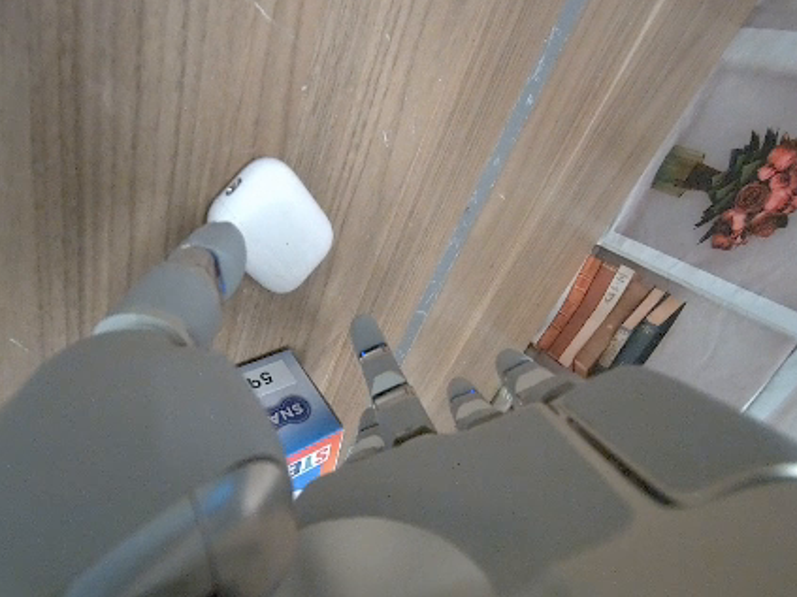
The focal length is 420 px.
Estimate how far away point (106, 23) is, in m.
0.126
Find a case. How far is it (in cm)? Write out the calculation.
Pixel: (272, 225)
Opposite edges: (236, 178), (309, 271)
Span in pixels = √((309 - 236)² + (271 - 178)²) = 118 px
Actual span ≈ 5.2 cm
Distance = focal length · actual span / span in pixels = 420 · 5.2 / 118 = 18.5 cm
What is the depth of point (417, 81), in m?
0.205
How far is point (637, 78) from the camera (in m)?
0.326
